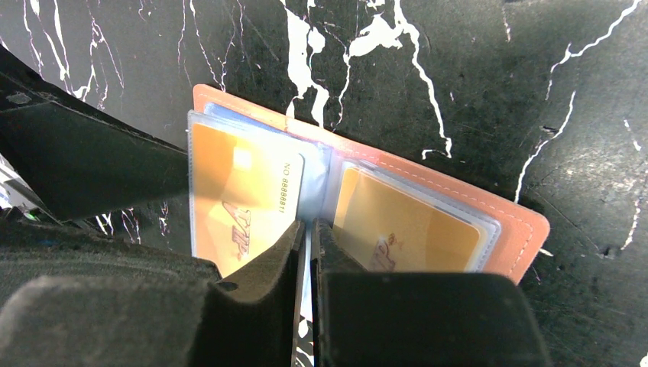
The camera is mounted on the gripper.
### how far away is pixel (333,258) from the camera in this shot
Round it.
4 in

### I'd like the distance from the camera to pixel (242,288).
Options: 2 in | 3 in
3 in

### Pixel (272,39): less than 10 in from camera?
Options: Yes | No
Yes

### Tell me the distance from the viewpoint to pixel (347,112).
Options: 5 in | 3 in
5 in

